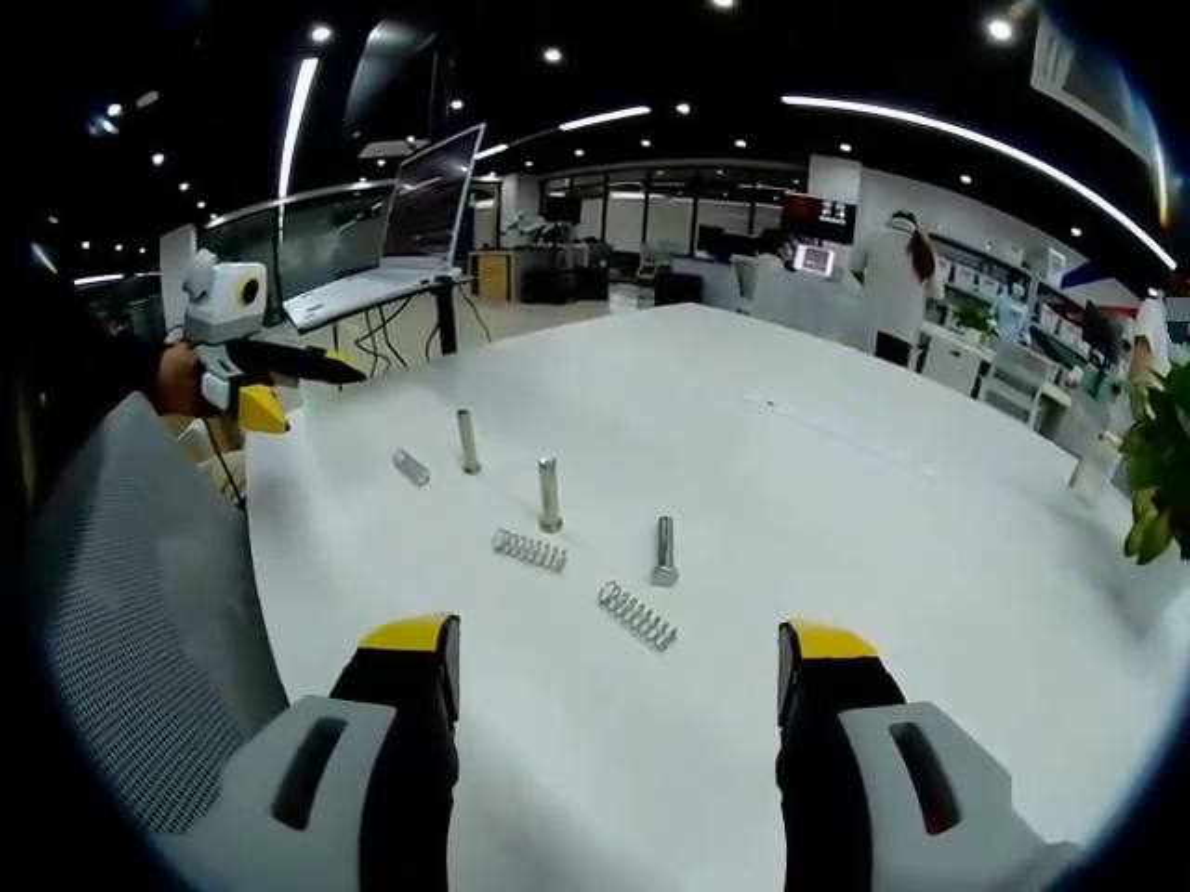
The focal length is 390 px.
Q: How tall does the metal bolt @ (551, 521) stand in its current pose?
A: I'd say 5.6 centimetres.
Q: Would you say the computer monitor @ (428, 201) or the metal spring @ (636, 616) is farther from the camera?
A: The computer monitor, it's more distant.
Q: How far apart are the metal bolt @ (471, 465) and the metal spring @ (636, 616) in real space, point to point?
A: Just about 20.3 centimetres.
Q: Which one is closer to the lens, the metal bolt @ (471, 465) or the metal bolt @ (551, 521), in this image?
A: The metal bolt @ (551, 521), it seems.
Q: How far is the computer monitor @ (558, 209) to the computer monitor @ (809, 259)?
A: That's roughly 346.7 centimetres.
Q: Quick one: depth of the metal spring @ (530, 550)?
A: I'd say 26.3 centimetres.
